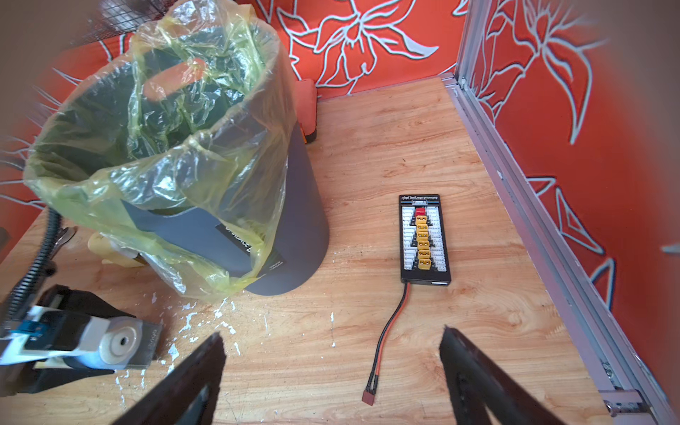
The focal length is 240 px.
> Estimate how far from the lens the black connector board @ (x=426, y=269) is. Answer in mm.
347 millimetres.
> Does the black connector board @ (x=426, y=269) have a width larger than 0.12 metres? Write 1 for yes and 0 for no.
0
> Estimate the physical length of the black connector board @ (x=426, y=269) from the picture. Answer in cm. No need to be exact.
14 centimetres.
